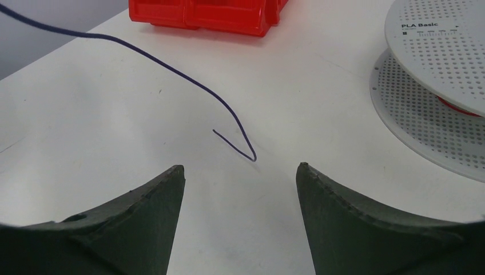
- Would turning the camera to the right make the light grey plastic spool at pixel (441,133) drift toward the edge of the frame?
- No
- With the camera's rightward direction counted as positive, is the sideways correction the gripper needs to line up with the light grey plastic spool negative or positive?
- Positive
